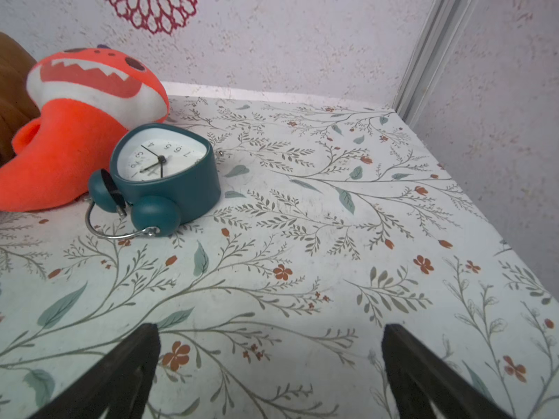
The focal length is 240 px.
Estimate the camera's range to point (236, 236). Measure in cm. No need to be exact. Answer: 22 centimetres
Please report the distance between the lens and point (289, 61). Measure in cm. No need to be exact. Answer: 43 centimetres
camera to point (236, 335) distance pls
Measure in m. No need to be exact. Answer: 0.16 metres
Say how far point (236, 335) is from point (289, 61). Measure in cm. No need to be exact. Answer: 43 centimetres
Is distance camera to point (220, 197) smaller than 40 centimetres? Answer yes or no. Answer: Yes
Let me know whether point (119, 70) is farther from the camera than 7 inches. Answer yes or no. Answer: Yes
